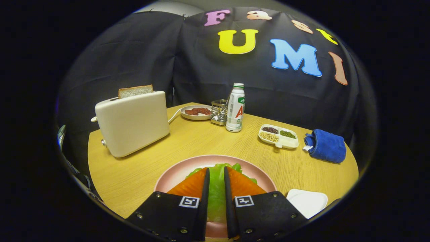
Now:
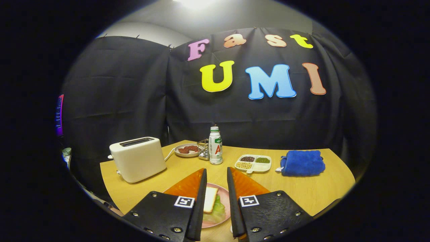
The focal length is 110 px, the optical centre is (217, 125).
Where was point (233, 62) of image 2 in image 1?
[257, 31]
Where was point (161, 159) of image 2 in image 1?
[163, 121]
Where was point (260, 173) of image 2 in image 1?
[288, 150]
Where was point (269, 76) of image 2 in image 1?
[296, 51]
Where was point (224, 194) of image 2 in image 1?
[258, 175]
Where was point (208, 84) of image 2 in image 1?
[227, 46]
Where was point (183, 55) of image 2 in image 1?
[199, 22]
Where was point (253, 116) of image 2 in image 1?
[275, 85]
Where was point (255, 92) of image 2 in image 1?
[280, 61]
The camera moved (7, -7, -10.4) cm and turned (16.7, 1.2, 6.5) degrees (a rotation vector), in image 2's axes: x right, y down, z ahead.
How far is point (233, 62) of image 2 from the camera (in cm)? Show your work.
In image 1: (257, 31)
Lens distortion: too large to triangulate
Depth: about 76.1 cm
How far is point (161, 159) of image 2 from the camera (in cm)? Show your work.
In image 1: (163, 121)
Lens distortion: too large to triangulate
Depth: about 39.9 cm
